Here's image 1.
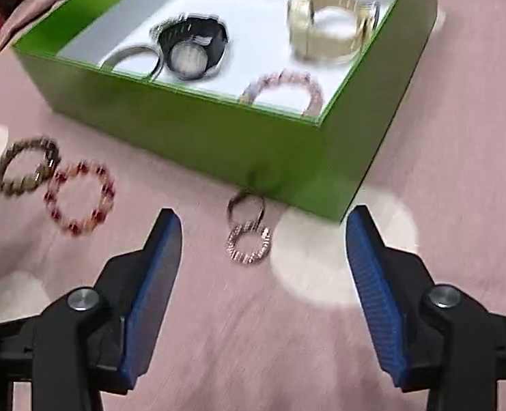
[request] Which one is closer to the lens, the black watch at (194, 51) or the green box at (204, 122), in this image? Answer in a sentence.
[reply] The green box is nearer the lens.
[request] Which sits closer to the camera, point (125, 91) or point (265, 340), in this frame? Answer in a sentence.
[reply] It's point (265, 340).
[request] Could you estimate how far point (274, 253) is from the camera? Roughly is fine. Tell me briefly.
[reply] Around 212 mm.
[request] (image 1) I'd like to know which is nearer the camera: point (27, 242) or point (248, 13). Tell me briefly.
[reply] Point (27, 242), it seems.
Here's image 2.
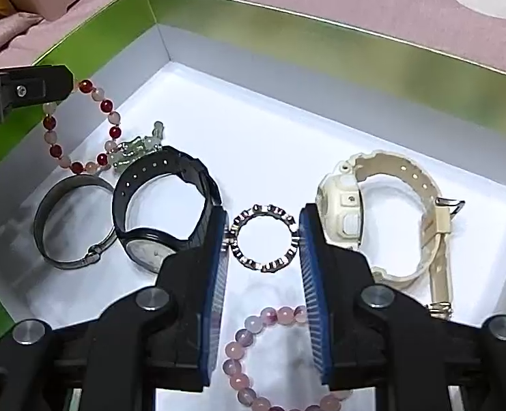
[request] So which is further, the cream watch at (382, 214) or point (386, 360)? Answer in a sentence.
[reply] It would be the cream watch at (382, 214).
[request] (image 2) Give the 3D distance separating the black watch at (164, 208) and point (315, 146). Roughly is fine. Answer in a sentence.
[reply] I'd say 94 mm.
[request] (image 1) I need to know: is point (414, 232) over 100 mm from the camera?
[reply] yes
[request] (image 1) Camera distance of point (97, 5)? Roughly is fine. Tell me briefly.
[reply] 331 mm from the camera.
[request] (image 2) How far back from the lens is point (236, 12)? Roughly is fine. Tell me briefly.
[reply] 218 mm from the camera.
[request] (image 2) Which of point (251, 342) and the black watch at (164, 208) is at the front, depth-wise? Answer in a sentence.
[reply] The nearer one is point (251, 342).
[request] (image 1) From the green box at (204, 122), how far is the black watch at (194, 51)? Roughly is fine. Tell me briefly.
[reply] Around 115 mm, point to point.
